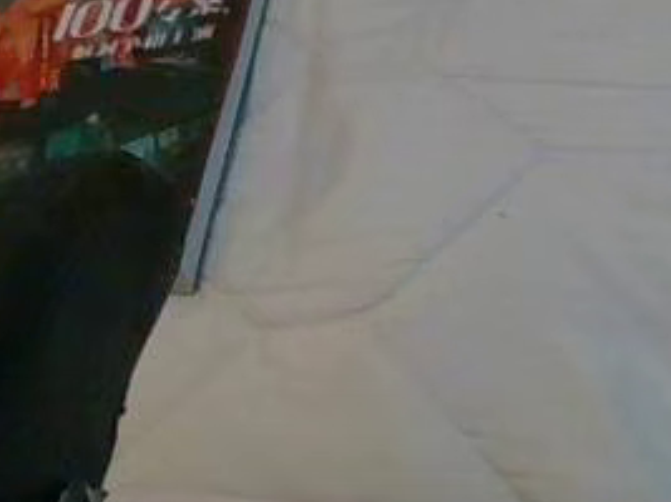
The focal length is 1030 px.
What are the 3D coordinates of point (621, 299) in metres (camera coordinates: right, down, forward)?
(0.083, 0.014, 0.298)

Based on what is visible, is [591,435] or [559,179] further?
[559,179]

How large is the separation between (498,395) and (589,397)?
25mm

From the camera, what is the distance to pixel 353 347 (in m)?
0.31

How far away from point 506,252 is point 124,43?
7.32 inches

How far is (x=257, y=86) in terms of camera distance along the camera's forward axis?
39.5 cm

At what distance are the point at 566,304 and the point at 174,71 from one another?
177mm

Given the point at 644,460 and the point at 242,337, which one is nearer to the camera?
the point at 644,460

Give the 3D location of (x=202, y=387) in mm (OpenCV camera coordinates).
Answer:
(-40, 41, 320)

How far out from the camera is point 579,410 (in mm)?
287

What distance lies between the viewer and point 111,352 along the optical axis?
0.294ft

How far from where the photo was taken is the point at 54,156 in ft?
1.24

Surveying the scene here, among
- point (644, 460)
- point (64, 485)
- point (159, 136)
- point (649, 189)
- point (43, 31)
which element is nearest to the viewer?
point (64, 485)

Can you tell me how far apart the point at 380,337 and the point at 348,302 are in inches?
0.66

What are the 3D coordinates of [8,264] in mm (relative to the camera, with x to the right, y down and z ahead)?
(-24, 1, 77)

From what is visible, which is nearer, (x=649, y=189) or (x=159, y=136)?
(x=649, y=189)

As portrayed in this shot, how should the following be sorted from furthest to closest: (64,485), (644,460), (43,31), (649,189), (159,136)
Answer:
(43,31)
(159,136)
(649,189)
(644,460)
(64,485)

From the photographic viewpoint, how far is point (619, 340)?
11.53 inches

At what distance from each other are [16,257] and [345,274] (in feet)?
0.82

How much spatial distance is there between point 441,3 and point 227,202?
12.1 cm

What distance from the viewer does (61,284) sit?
79 millimetres

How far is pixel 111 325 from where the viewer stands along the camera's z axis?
90 millimetres

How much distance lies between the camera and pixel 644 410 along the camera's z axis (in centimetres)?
28.3
